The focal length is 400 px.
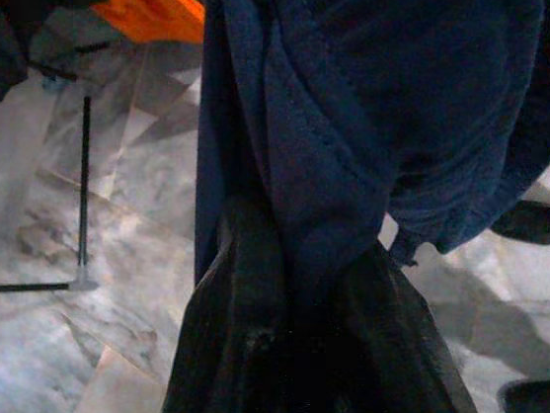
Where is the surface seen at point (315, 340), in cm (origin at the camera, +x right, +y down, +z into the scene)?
(0.7, 2.2, 6.6)

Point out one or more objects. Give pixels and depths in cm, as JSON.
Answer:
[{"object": "garment", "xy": [371, 107], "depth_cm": 6.5}]

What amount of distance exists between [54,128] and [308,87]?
1.235 m

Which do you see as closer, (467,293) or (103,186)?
(467,293)

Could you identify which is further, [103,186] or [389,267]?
[103,186]

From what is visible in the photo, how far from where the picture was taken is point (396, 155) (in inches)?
2.62

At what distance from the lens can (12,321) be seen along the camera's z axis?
3.359ft

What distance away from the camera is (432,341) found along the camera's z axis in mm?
59

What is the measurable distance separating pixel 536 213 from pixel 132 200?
819 millimetres

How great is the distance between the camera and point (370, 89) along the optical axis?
6.4 cm

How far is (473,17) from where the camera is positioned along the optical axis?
0.204ft

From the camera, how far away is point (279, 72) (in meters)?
0.067

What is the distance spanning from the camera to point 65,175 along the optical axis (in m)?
1.058

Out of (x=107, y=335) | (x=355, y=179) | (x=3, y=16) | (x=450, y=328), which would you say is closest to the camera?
(x=355, y=179)

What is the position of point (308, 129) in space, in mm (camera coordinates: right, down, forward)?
(5, -12, 63)

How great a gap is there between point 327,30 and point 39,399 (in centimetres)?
115.4

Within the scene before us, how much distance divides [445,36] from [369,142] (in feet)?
0.066

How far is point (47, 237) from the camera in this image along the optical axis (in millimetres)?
1037
